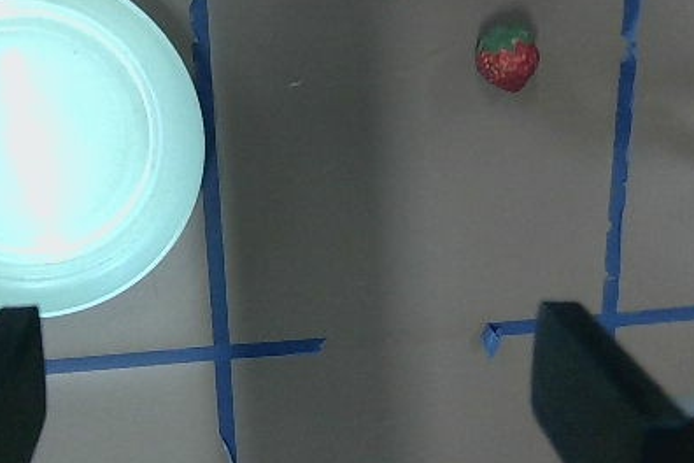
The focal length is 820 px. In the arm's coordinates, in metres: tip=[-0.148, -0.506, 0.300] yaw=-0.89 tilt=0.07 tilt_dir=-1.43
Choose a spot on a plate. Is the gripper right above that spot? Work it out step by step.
Plate: at (16, 141)
Going straight down, the gripper lands at: (228, 69)
Error right in the image: about -0.116 m
Error up in the image: about -0.036 m
Image right, in the arm's axes = (cos(yaw), sin(yaw)) = (cos(-0.89), sin(-0.89)) = (0.629, -0.777)
Image up, in the arm's axes = (-sin(yaw), cos(yaw)) = (0.777, 0.629)
Move = error right * image right + error up * image up = -0.116 * (0.629, -0.777) + (-0.036) * (0.777, 0.629) = (-0.101, 0.067) m
Target = tip + move = (-0.148, -0.506) + (-0.101, 0.067) = (-0.249, -0.439) m
Distance to move = sqrt((-0.101)^2 + 0.067^2) = 0.121 m
Lined up (within 0.02 m)? 0.121 >= 0.02, so no
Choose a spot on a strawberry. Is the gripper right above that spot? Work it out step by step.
Strawberry: at (507, 56)
Going straight down, the gripper lands at: (228, 69)
Error right in the image: about 0.144 m
Error up in the image: about 0.008 m
Image right, in the arm's axes = (cos(yaw), sin(yaw)) = (cos(-0.89), sin(-0.89)) = (0.629, -0.777)
Image up, in the arm's axes = (-sin(yaw), cos(yaw)) = (0.777, 0.629)
Move = error right * image right + error up * image up = 0.144 * (0.629, -0.777) + 0.008 * (0.777, 0.629) = (0.097, -0.107) m
Target = tip + move = (-0.148, -0.506) + (0.097, -0.107) = (-0.051, -0.613) m
Distance to move = sqrt(0.097^2 + (-0.107)^2) = 0.144 m
Lined up (within 0.02 m)? 0.144 >= 0.02, so no
